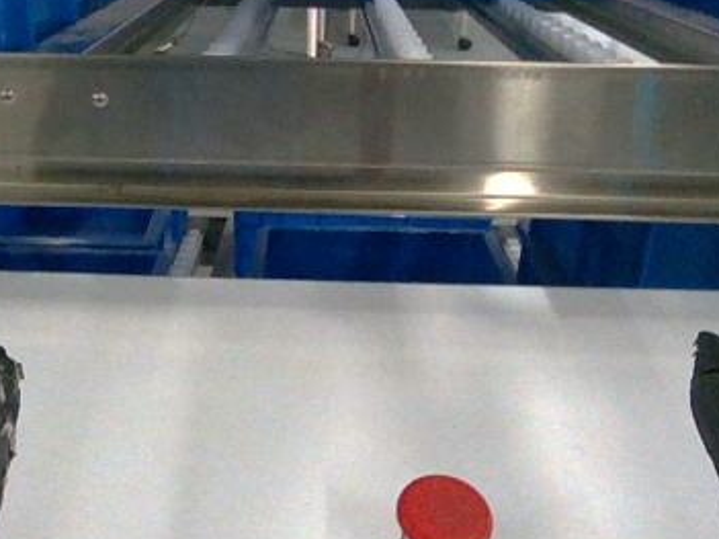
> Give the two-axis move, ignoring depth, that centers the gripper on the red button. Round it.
right by 5 cm and down by 21 cm
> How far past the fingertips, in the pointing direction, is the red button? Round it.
14 cm
